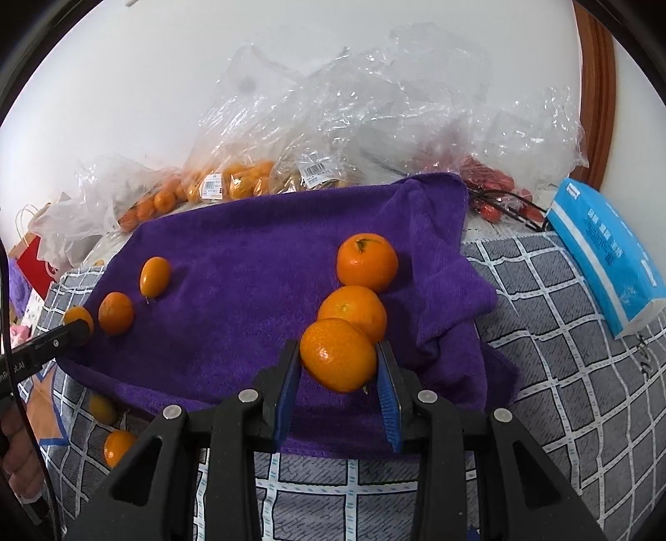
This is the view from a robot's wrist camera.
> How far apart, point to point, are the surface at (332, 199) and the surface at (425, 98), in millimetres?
133 mm
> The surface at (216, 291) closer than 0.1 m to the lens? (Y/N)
N
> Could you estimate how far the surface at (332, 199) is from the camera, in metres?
0.24 m
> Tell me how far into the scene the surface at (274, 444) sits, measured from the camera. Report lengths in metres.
0.06 m
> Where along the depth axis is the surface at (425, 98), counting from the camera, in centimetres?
17 cm
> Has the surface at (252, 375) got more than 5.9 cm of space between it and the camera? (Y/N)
Y
